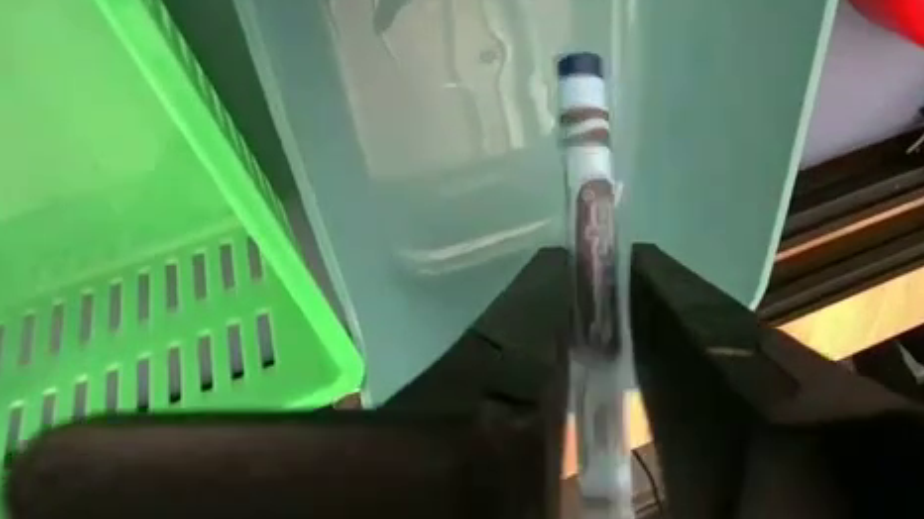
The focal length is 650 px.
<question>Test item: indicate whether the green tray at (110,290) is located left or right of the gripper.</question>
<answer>left</answer>
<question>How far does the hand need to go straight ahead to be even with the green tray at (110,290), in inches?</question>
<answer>1.8 in</answer>
